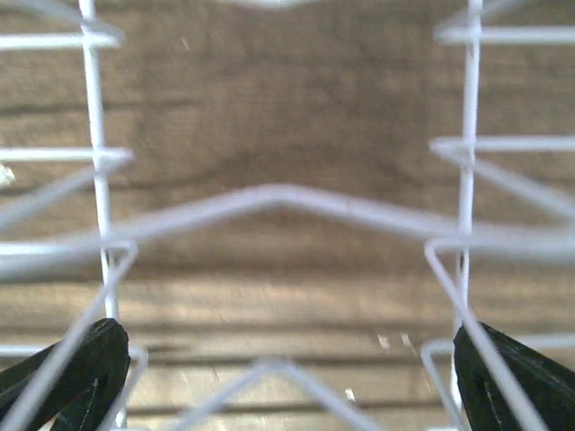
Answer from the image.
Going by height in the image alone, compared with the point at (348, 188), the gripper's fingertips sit lower.
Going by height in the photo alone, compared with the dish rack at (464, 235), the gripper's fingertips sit lower.
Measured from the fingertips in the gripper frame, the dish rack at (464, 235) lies 6.3 cm to the right, 1.1 cm up and 4.2 cm forward.
